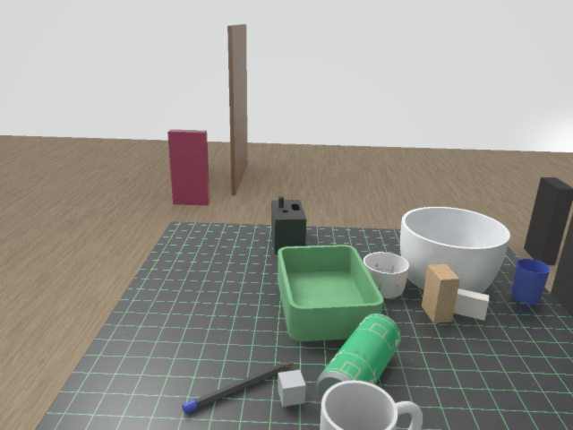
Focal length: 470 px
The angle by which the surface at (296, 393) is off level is 90 deg.
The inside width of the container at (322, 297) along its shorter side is 0.116 m.
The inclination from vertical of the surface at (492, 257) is 2 deg.
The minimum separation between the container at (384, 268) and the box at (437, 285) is 0.036 m.
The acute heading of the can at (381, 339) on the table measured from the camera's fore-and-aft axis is 31 deg.
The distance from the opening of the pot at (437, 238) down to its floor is 0.090 m.
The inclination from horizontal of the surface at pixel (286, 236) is 90 deg.
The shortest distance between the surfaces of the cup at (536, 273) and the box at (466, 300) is 0.075 m.
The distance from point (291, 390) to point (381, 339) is 0.122 m.
